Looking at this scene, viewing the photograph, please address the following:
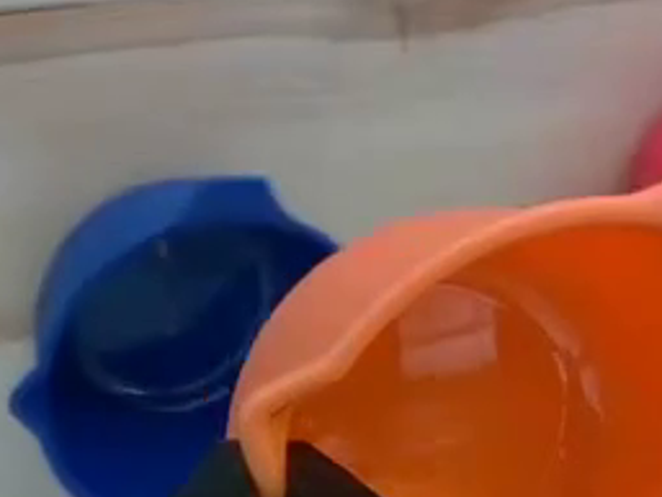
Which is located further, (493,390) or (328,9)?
(328,9)

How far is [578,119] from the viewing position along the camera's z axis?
10.67 inches

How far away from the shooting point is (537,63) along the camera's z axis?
0.849 ft

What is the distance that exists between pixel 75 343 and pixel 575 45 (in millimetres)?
167

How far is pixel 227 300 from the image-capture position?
24.0 centimetres

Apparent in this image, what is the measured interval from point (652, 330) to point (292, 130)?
5.15 inches

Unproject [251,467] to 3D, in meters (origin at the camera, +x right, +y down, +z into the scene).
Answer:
(-0.009, 0.024, 0.091)

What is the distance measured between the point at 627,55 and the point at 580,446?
0.536 feet

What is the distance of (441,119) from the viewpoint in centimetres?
25.3

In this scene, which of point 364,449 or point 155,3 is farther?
point 155,3

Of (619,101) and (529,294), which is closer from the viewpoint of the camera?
(529,294)

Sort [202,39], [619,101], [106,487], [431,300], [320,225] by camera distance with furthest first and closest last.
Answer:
[619,101] → [320,225] → [202,39] → [106,487] → [431,300]

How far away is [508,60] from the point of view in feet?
0.835

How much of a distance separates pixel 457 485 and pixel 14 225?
138 millimetres

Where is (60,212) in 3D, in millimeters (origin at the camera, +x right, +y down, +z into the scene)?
(-73, -10, 218)

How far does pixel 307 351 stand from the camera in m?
0.095

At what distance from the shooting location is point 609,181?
0.283 metres

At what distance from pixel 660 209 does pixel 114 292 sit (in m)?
0.160

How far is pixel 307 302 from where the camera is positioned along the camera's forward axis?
4.36 inches

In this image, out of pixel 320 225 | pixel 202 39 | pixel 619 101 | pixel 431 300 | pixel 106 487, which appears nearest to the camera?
pixel 431 300

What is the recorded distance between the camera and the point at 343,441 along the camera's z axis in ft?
0.431

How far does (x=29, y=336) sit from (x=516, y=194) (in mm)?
153

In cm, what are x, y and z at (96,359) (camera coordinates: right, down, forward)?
(-6.7, 3.1, 23.0)
